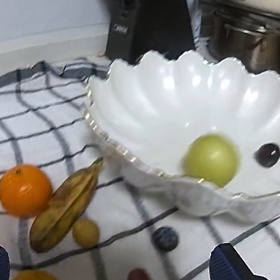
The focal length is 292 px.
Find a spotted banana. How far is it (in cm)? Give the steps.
Location: (68, 204)
Edge pixels: (53, 193), (81, 215)
Apparent span = sqrt((81 - 53)^2 + (215 - 193)^2) = 36 px
Actual span ≈ 2.8 cm
Distance from the camera = focal length * actual span / apparent span = 292 * 2.8 / 36 = 22.7 cm
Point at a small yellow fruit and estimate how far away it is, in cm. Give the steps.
Location: (86, 232)
Edge pixels: (72, 228), (99, 237)
Apparent span = sqrt((99 - 72)^2 + (237 - 228)^2) = 28 px
Actual span ≈ 2.2 cm
Distance from the camera = focal length * actual span / apparent span = 292 * 2.2 / 28 = 22.9 cm
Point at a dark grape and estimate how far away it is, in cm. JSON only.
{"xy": [268, 155], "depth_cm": 27.7}
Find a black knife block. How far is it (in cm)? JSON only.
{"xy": [148, 2], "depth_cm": 43.6}
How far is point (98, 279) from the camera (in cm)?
20.0
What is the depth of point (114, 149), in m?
0.210
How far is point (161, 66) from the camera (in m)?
0.376
